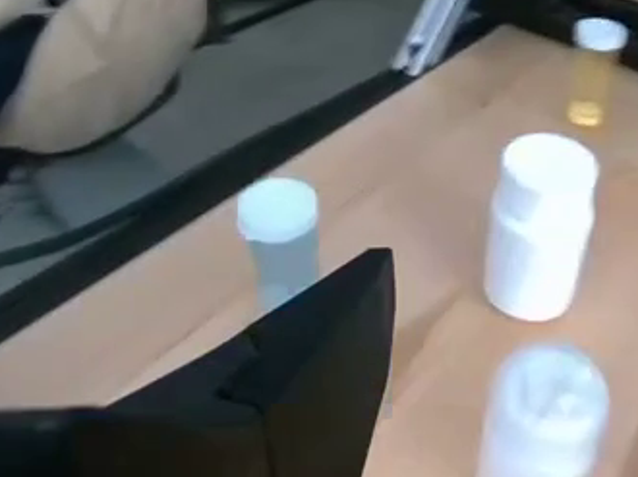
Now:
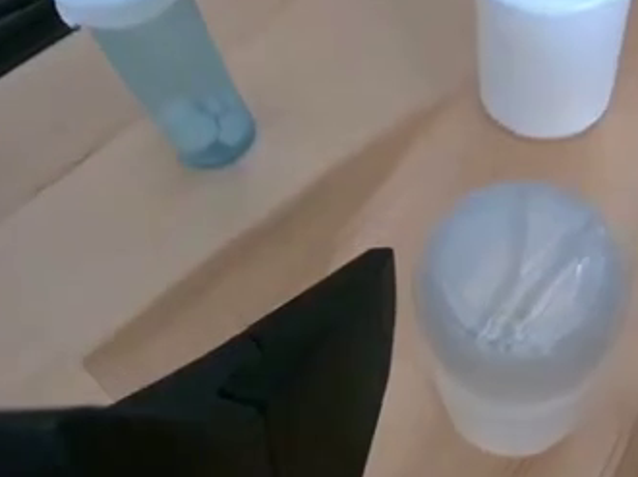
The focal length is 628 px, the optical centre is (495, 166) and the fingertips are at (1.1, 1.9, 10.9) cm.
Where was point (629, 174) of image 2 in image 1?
[588, 347]
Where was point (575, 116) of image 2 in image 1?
[550, 309]
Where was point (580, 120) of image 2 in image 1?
[554, 311]
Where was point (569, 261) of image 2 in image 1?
[576, 382]
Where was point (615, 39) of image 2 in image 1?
[579, 257]
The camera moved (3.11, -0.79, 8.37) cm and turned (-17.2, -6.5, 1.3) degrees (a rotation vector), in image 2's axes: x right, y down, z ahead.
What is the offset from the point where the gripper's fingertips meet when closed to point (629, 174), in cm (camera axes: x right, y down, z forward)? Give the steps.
In image 1: (588, 347)
Lens distortion: small
Without the rotation = (588, 347) rotated by (17.2, 6.5, -1.3) degrees = (660, 152)
Disparity in x = 660 - 629 = 31 px
Pixels from centre = 660 - 495 = 165 px
Depth = (focal length · move right - pixels from centre · move ahead) / disparity = (628 · 3.11 - 165 · 8.37) / 31 = (1953.08 - 1381.05) / 31 = 572.03 / 31 = 18.5 cm
Right of the camera = (x - centre x) · depth / focal length = (629 - 495) · 18.5 / 628 = 3.9 cm
Down from the camera = (y - centre y) · depth / focal length = (174 - 166) · 18.5 / 628 = 0.2 cm
Offset = (right, down, depth) - fingertips = (3.9, 0.2, 18.5) - (1.1, 1.9, 10.9) = (2.8, -1.7, 7.6) cm
Between the fingers? no
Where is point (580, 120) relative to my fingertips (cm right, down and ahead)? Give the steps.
In image 1: (554, 311)
Lens distortion: small
Without the rotation = (554, 311) rotated by (17.2, 6.5, -1.3) degrees = (626, 118)
Disparity in x = 626 - 580 = 46 px
Pixels from centre = 626 - 495 = 131 px
Depth = (focal length · move right - pixels from centre · move ahead) / disparity = (628 · 3.11 - 131 · 8.37) / 46 = (1953.08 - 1096.47) / 46 = 856.61 / 46 = 18.6 cm
Right of the camera = (x - centre x) · depth / focal length = (580 - 495) · 18.6 / 628 = 2.5 cm
Down from the camera = (y - centre y) · depth / focal length = (120 - 166) · 18.6 / 628 = -1.4 cm
Offset = (right, down, depth) - fingertips = (2.5, -1.4, 18.6) - (1.1, 1.9, 10.9) = (1.4, -3.3, 7.7) cm
Between the fingers? no
